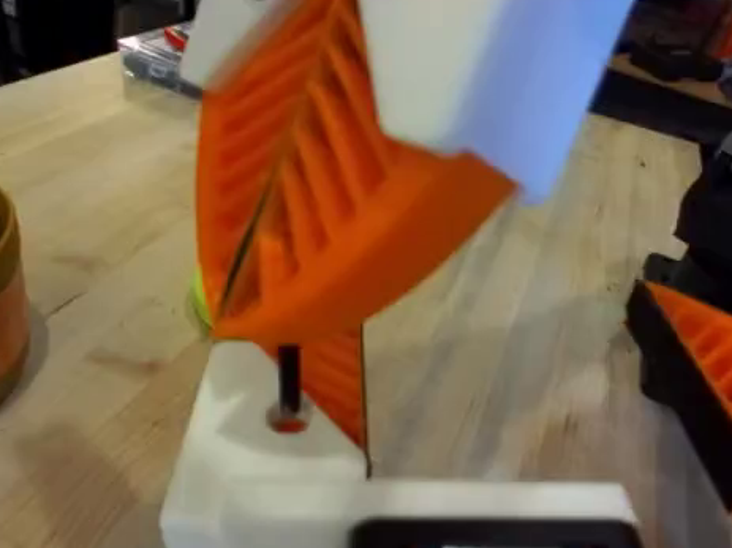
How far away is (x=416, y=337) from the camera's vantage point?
42.1cm

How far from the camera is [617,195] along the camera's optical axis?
669 mm

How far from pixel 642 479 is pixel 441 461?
126mm

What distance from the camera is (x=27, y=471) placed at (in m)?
0.291

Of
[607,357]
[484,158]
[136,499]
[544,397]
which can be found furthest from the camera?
[607,357]

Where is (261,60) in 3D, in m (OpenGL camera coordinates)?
(-0.027, 0.054, -0.147)

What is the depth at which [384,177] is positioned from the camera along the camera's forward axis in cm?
11.0

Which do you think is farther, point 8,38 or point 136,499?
point 8,38

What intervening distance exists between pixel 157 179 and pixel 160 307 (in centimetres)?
18.0

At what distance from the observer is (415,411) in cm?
36.4

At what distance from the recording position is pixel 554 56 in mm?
97

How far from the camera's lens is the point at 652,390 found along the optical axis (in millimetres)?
405

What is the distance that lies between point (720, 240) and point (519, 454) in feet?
0.674

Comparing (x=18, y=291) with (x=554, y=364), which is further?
(x=554, y=364)

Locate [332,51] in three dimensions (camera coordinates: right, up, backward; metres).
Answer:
(-0.007, 0.048, -0.123)

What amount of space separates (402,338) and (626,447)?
162mm

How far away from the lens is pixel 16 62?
2.471 metres

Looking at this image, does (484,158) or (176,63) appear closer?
(484,158)

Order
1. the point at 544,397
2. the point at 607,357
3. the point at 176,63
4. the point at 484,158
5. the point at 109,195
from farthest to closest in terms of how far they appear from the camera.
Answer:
the point at 176,63 → the point at 109,195 → the point at 607,357 → the point at 544,397 → the point at 484,158

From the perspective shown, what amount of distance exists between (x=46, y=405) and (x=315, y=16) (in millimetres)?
285

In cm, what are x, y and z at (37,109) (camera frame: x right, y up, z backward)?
(-34.6, 17.3, -60.6)

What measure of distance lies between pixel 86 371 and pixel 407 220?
0.304 m

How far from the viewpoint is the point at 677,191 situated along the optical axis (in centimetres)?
69.9
